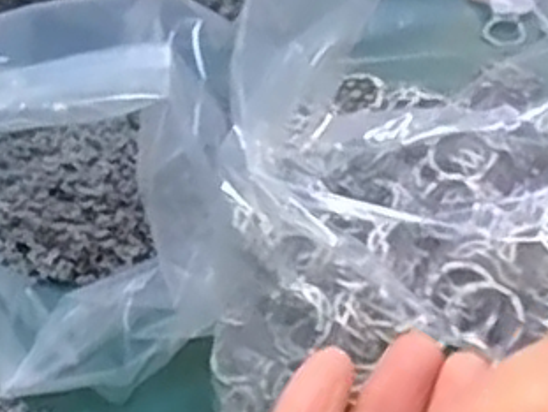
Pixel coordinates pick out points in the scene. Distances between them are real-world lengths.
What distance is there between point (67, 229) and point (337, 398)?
211 mm

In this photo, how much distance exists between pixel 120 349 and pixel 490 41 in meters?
0.28

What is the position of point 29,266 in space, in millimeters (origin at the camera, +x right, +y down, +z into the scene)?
(-104, 26, 444)

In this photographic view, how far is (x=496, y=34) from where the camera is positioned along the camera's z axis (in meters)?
0.58

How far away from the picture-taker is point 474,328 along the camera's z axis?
1.104ft

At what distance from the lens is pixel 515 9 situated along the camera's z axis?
58.3 centimetres

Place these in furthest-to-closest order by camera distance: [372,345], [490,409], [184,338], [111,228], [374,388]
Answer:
[111,228] → [184,338] → [372,345] → [374,388] → [490,409]

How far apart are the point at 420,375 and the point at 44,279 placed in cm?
22.2

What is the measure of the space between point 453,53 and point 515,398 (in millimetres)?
371

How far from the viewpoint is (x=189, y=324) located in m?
0.41

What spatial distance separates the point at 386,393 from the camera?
0.27m

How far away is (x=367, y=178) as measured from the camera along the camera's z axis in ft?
1.19

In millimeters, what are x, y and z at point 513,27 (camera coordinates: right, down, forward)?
(127, -95, 576)

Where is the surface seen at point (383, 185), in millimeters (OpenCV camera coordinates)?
(36, -7, 359)

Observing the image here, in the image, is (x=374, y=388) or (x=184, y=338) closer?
(x=374, y=388)

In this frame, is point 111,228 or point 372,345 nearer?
point 372,345

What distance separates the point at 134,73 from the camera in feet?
1.17

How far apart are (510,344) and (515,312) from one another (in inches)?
0.41

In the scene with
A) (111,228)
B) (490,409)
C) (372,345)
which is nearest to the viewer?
(490,409)

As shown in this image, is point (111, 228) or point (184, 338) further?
point (111, 228)

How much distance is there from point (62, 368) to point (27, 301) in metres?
0.03

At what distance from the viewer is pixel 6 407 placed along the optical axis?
39.8 centimetres

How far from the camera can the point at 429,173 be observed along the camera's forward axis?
0.36m
